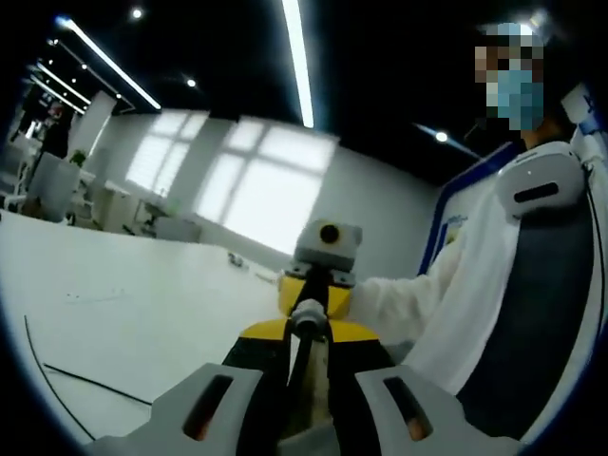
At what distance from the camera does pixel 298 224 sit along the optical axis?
2572mm

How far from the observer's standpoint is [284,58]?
167.1 cm

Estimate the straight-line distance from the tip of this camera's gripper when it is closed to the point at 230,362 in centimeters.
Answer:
6.3

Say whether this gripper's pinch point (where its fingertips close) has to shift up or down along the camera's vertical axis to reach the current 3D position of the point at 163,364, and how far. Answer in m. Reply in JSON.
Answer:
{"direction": "down", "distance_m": 0.248}

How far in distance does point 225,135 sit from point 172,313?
3.04m

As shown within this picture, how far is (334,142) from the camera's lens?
2657 mm

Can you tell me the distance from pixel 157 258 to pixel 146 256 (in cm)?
7.2

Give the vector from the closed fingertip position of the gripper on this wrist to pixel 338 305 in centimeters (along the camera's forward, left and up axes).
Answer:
(5.1, -2.5, -0.8)

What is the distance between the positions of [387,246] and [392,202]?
58.6cm

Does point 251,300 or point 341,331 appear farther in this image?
point 251,300

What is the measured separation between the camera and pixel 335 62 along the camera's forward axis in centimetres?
154.5

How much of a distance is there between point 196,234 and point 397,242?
279.9 centimetres

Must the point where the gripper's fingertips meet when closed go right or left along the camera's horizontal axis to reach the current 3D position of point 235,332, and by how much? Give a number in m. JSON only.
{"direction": "left", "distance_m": 0.256}

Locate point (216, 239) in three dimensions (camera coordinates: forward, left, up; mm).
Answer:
(2638, 1273, -141)

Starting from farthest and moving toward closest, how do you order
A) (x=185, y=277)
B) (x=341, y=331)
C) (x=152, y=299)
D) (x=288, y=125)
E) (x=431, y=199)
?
(x=288, y=125)
(x=431, y=199)
(x=185, y=277)
(x=152, y=299)
(x=341, y=331)

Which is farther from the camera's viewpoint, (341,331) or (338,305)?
(338,305)

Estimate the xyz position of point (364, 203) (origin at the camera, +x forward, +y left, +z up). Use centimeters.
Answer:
(252.5, -74.8, 33.9)

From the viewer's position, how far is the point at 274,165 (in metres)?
2.69

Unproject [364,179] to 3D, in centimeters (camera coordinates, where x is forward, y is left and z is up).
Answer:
(256.1, -77.2, 68.0)

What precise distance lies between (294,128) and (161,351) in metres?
3.01

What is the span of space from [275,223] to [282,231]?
143mm

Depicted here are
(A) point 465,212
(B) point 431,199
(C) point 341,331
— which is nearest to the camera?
(C) point 341,331

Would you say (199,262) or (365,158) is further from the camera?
(365,158)

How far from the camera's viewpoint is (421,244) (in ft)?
7.84

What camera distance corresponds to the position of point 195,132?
287.6cm

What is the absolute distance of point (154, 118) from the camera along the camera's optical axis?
120.21 inches

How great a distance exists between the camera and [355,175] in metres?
2.58
